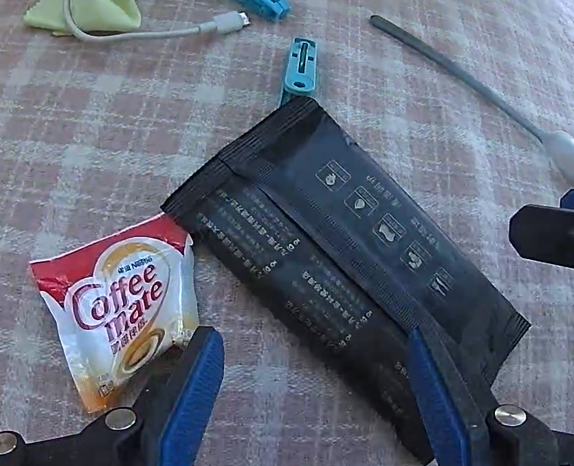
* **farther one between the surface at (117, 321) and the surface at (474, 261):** The surface at (474, 261).
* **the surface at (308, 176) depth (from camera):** 158 millimeters.
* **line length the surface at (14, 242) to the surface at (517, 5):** 359 millimeters.
